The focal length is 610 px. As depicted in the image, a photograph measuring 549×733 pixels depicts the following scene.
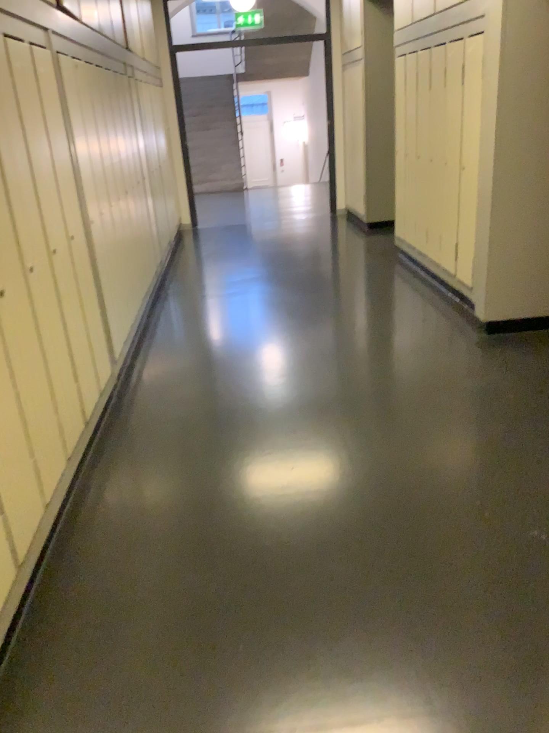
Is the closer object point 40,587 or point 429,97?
point 40,587

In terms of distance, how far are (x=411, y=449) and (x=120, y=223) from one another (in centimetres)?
246

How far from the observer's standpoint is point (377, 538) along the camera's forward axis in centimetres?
219

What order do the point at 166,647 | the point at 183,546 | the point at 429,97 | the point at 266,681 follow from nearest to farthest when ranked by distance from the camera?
the point at 266,681 → the point at 166,647 → the point at 183,546 → the point at 429,97

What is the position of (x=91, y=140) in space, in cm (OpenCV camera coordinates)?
(-102, -122, 342)

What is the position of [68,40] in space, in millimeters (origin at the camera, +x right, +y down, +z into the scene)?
(-1035, -1608, 3082)

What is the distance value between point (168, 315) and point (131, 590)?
9.78 ft

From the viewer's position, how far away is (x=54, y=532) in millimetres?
2295

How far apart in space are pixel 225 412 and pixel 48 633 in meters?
1.50

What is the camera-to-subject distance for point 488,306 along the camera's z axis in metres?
3.81

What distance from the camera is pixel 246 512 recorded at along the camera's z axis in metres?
2.40

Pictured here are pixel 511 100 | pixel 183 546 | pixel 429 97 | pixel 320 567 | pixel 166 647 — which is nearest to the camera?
pixel 166 647

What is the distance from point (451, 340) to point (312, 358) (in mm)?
907

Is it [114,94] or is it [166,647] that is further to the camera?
[114,94]

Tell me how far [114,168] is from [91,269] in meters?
1.19

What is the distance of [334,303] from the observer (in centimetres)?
478

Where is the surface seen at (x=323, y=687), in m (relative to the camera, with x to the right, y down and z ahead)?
(0.13, 0.89, 1.65)

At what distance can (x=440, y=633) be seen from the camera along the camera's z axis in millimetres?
1780

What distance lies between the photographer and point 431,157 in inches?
187

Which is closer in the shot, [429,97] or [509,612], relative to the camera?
[509,612]

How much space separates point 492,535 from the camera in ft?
7.07

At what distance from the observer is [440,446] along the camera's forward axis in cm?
272

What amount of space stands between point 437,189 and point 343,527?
3249 mm
